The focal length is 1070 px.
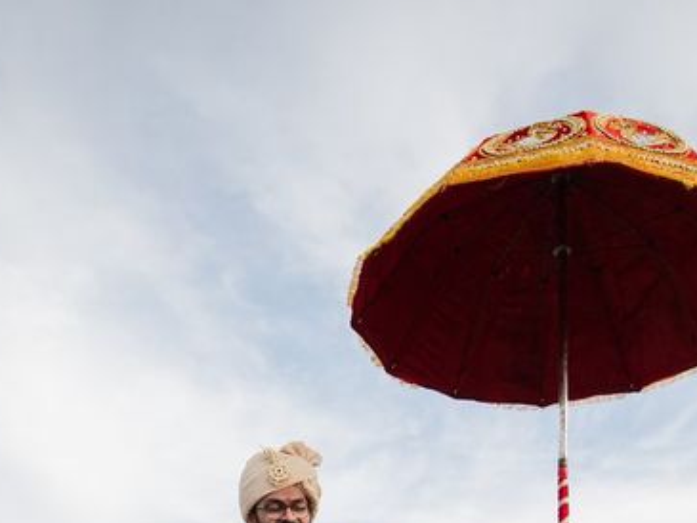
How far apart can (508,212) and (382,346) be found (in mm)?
915

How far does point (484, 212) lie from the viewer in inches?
181

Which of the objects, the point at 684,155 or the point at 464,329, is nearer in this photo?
the point at 684,155

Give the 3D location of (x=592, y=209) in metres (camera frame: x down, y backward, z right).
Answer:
(-0.22, -4.54, 1.04)

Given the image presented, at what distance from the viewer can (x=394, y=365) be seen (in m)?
5.07

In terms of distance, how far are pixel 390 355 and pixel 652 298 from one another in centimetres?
124

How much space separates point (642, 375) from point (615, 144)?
150 cm

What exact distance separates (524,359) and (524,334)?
0.47 ft

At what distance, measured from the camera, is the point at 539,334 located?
16.3ft

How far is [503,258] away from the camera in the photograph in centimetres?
472

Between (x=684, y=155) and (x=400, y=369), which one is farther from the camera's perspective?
(x=400, y=369)

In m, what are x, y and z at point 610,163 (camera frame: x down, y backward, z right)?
(-0.36, -3.85, 0.95)

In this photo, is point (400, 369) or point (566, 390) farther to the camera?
point (400, 369)

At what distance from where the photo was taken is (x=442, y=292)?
16.1ft

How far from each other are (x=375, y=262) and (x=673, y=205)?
1295mm

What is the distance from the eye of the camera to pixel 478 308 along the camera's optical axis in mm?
4894

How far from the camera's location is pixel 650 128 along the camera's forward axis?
4.13 m

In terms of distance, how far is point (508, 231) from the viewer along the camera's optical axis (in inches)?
183

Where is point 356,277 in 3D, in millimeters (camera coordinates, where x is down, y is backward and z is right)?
(71, -4677, 35)

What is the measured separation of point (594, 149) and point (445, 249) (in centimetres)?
111

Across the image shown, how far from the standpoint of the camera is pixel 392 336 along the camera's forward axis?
5009mm
